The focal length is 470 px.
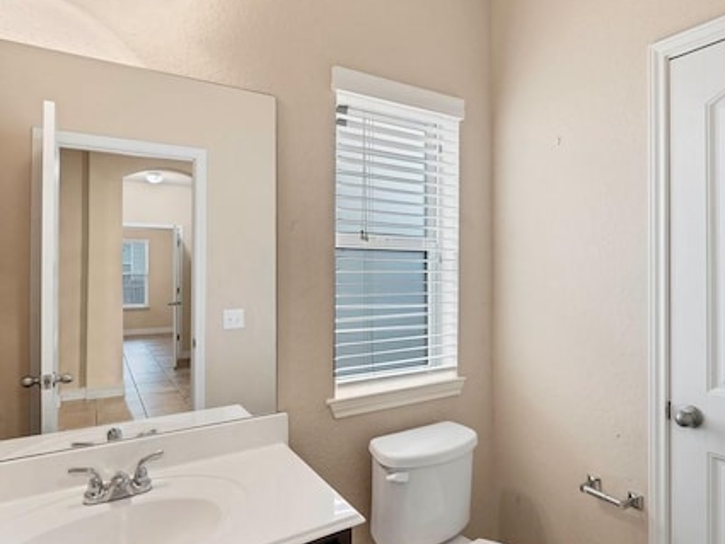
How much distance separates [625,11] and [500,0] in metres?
0.59

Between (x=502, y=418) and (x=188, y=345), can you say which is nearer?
(x=188, y=345)

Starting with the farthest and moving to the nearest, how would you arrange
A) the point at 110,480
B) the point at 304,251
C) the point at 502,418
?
the point at 502,418 → the point at 304,251 → the point at 110,480

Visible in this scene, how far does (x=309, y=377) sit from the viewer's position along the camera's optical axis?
1.55m

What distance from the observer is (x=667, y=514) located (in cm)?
129

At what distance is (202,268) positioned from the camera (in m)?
1.39

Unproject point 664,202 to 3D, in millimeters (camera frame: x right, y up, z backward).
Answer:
(872, 202, -1274)

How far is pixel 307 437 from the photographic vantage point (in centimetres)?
155

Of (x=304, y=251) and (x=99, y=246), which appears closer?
(x=99, y=246)

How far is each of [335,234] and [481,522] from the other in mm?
1295

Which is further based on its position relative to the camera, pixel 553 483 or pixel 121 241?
pixel 553 483

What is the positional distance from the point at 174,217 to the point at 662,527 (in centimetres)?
165

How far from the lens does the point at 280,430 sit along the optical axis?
1.46m

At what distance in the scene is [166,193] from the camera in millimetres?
1345

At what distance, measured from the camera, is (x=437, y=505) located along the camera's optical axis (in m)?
1.50

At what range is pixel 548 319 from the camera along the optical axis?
5.40 ft

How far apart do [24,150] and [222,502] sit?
3.08 ft

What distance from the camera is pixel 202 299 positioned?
4.57 feet

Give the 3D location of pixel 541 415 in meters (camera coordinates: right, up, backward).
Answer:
(0.67, -0.53, -1.69)

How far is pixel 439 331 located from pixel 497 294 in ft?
0.93

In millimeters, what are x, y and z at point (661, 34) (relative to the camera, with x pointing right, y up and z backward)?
(878, 696, -1294)

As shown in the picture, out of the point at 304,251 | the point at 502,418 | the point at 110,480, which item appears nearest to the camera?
the point at 110,480

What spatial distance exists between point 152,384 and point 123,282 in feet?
0.93
